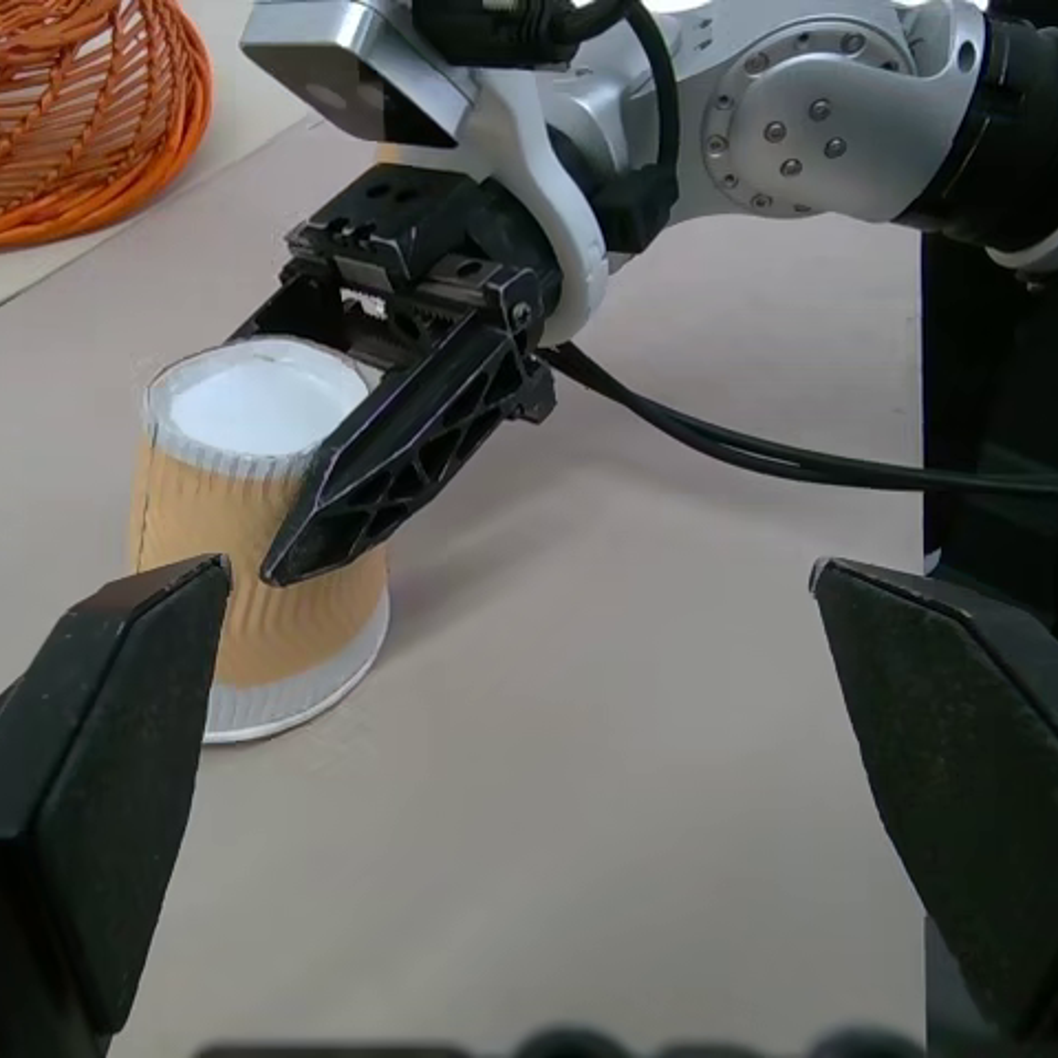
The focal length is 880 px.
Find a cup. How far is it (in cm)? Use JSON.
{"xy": [265, 541], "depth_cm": 18.7}
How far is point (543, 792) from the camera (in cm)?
22.1
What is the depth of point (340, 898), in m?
0.199
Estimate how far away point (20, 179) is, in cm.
39.5
